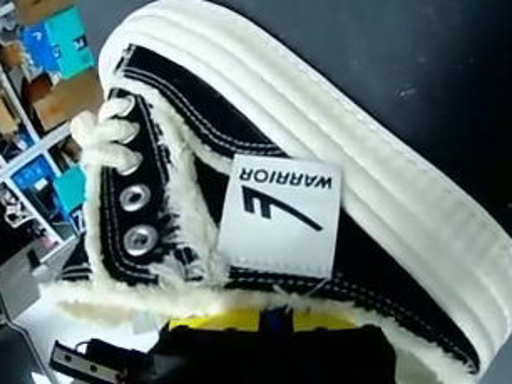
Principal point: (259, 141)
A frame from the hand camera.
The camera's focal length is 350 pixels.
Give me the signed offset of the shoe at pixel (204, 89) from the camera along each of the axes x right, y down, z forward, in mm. [-25, -26, 131]
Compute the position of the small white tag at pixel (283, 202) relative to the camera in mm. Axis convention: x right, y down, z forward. [3, 13, 99]
